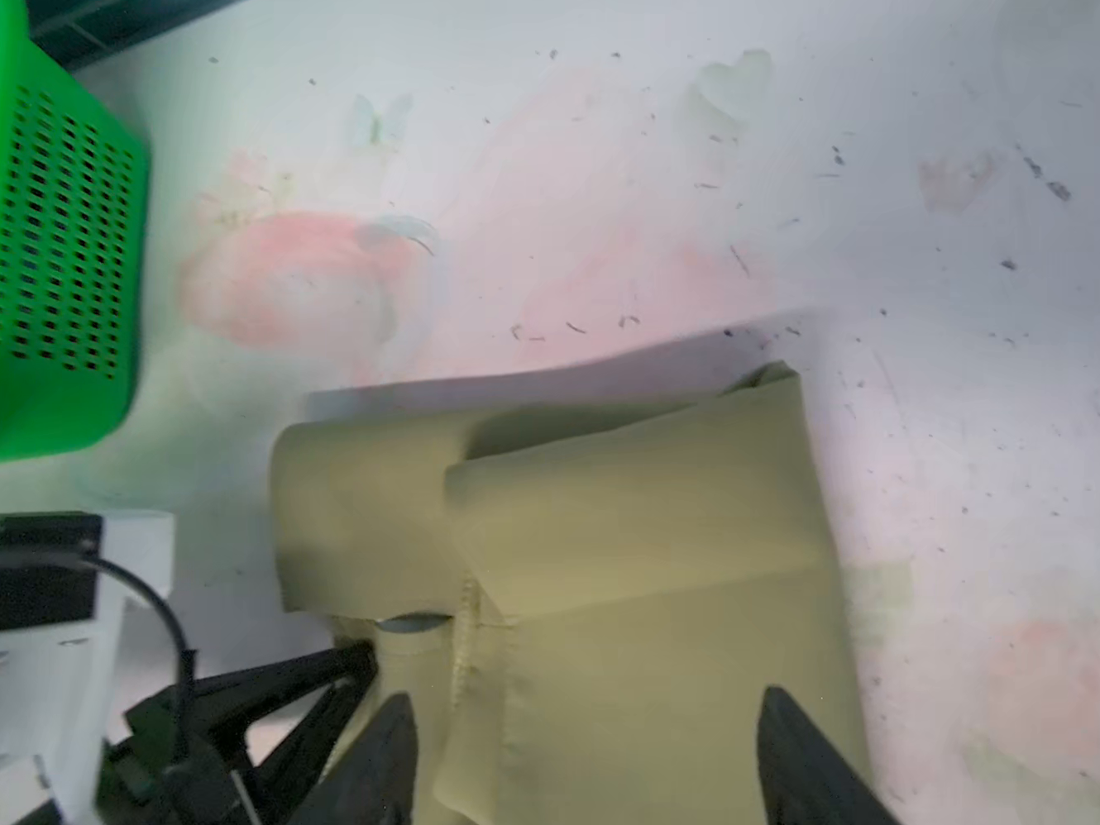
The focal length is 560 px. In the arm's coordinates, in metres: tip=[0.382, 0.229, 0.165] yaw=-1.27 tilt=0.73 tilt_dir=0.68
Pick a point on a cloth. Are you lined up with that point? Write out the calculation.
Cloth: at (629, 533)
Where the gripper would land if lowered straight down: (677, 603)
Gap right in the picture ~ -0.014 m
Gap up in the picture ~ 0.024 m
Picture right, in the arm's axes = (cos(yaw), sin(yaw)) = (cos(-1.27), sin(-1.27)) = (0.296, -0.955)
Picture up, in the arm's axes = (-sin(yaw), cos(yaw)) = (0.955, 0.296)
Move = gap right * picture right + gap up * picture up = -0.014 * (0.296, -0.955) + 0.024 * (0.955, 0.296) = (0.019, 0.020) m
Target = tip + move = (0.382, 0.229) + (0.019, 0.020) = (0.401, 0.249) m
Length of the move = sqrt(0.019**2 + 0.020**2) = 0.028 m
Lined up (within 0.02 m)? 0.028 >= 0.02, so no
